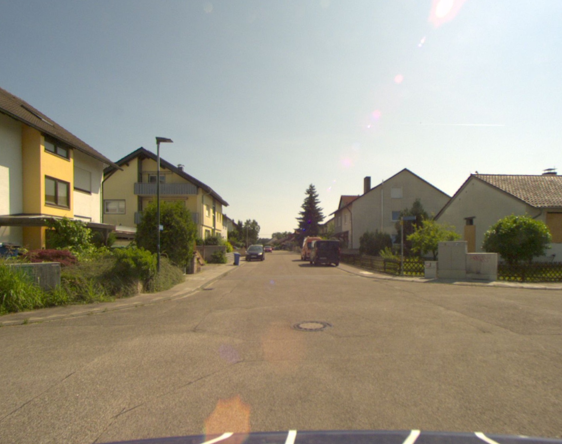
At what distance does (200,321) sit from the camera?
26.4 feet

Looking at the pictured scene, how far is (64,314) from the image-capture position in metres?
8.96

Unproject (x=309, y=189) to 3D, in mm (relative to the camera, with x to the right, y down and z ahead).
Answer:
(5973, -6232, 73290)

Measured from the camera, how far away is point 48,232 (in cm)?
1731

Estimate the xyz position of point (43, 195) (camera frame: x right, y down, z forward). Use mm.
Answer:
(-10623, -1138, 16889)

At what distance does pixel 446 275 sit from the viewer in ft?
50.1

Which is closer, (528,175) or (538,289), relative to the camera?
(538,289)

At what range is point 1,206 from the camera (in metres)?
15.4

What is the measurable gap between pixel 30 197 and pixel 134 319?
1179 centimetres

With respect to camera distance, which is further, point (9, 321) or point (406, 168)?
point (406, 168)

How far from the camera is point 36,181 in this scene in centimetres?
1667

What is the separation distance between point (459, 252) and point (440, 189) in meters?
28.8

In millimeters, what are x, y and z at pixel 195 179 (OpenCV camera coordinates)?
(-7950, -3880, 35042)

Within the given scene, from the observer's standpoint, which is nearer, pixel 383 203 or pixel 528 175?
pixel 528 175

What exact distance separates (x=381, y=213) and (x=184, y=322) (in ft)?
118

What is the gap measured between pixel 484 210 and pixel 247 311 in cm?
1932

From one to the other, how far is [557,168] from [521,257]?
13940 mm

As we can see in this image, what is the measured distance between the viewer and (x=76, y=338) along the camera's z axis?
676cm

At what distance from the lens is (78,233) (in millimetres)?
15706

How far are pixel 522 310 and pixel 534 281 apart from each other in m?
6.68

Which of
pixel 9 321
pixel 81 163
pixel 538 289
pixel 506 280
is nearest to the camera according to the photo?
pixel 9 321

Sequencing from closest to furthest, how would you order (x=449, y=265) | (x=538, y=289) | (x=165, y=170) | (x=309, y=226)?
(x=538, y=289), (x=449, y=265), (x=165, y=170), (x=309, y=226)

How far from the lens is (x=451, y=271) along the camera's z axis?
1514cm
